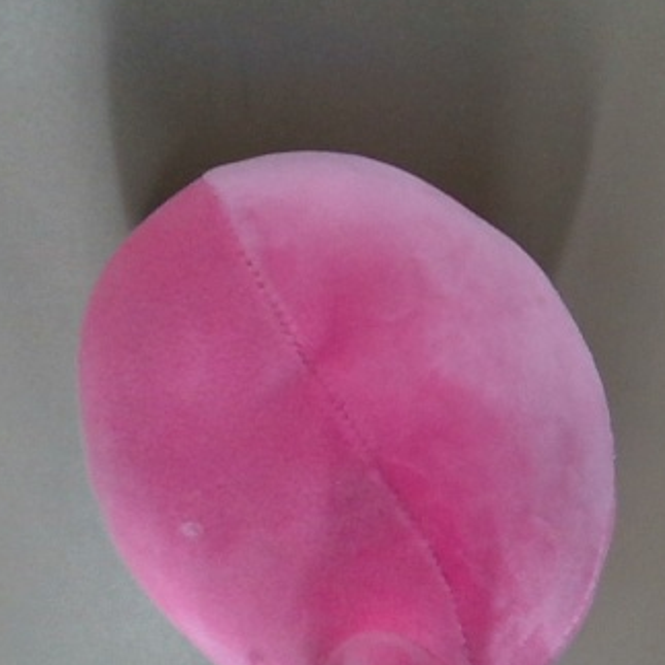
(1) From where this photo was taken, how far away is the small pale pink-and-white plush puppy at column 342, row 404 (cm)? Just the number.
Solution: 16.5
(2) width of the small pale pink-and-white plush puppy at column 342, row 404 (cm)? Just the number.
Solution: 13.6
